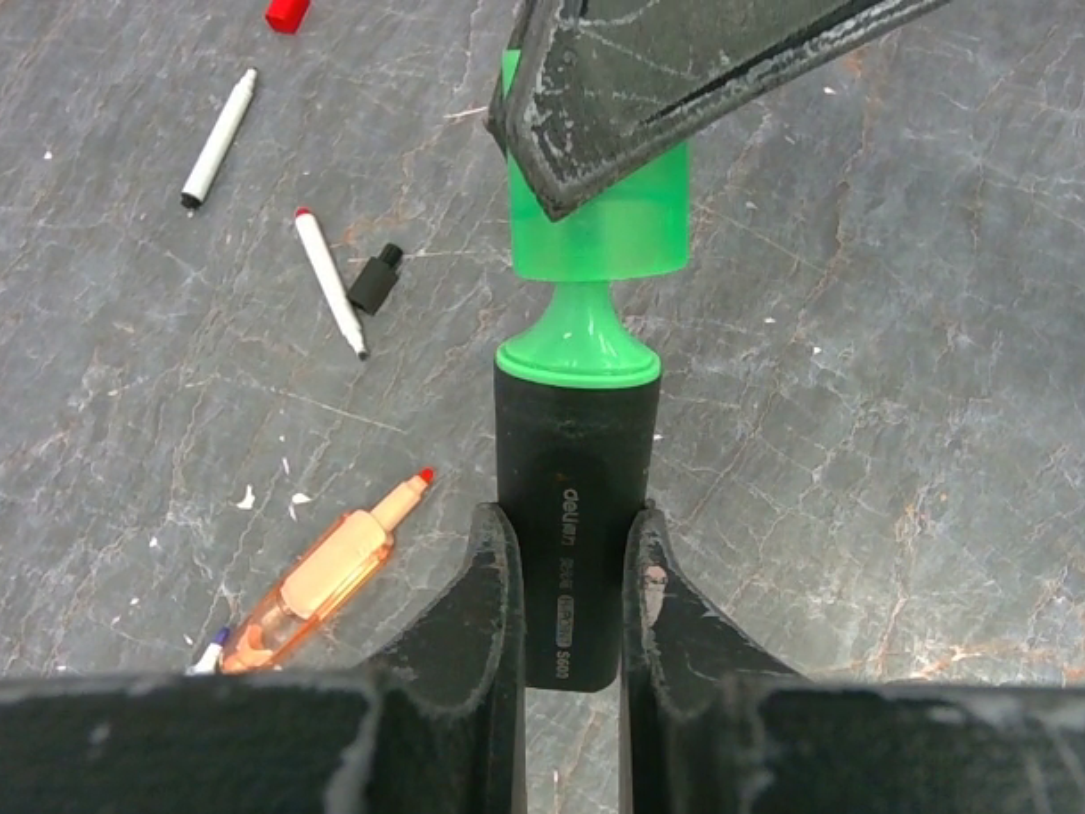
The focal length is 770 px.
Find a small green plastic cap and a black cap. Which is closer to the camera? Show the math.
Small green plastic cap: at (624, 239), depth: about 10.8 cm
Black cap: at (376, 276), depth: about 35.3 cm
Depths: 10.8 < 35.3
Closer to the camera: small green plastic cap
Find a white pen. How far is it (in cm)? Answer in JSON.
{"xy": [309, 227], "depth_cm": 36.8}
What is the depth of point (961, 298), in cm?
33.3
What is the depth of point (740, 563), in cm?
31.4
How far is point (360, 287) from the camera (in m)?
0.35
